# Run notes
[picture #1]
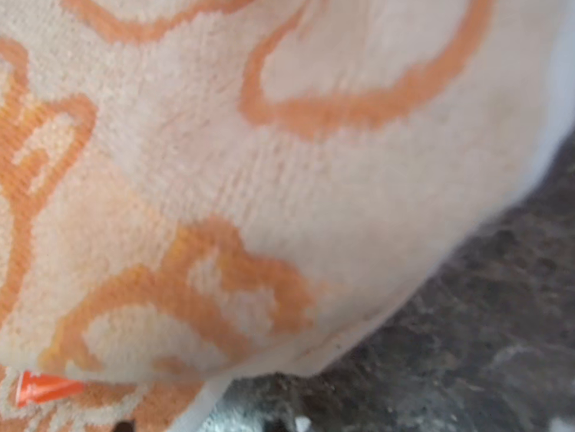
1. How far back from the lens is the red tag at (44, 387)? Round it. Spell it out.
eleven centimetres
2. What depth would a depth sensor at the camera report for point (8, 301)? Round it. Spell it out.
eight centimetres
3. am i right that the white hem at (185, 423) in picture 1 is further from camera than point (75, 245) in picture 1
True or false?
true
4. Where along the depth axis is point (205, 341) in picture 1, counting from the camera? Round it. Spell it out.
nine centimetres
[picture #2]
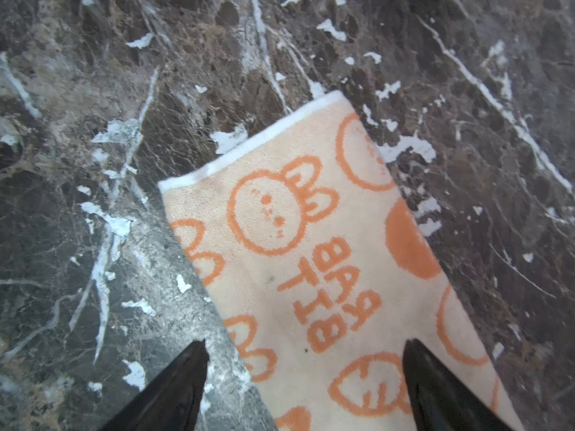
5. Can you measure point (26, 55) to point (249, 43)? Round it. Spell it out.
thirteen centimetres
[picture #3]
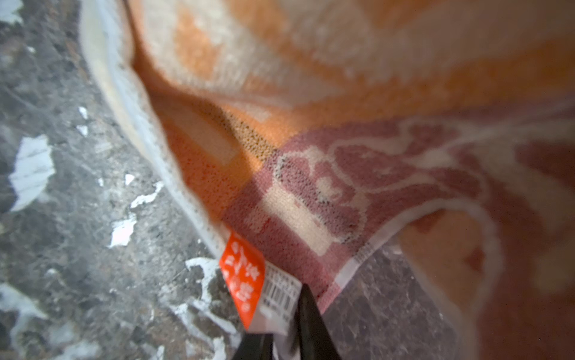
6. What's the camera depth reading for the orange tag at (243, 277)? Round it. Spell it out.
seven centimetres
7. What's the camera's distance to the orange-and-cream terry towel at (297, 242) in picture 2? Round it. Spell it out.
fifteen centimetres
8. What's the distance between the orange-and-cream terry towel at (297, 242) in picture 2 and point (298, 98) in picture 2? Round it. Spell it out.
nine centimetres
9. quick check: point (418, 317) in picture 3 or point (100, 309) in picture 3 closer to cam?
point (100, 309) in picture 3
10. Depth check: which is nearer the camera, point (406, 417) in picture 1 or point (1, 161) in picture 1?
point (1, 161) in picture 1
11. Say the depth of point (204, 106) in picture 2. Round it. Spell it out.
sixteen centimetres
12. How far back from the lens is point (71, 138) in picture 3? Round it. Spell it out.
eight centimetres
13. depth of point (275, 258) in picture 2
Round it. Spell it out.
fifteen centimetres
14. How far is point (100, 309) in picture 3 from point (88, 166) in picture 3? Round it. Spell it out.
six centimetres
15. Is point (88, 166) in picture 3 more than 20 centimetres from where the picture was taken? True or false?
false
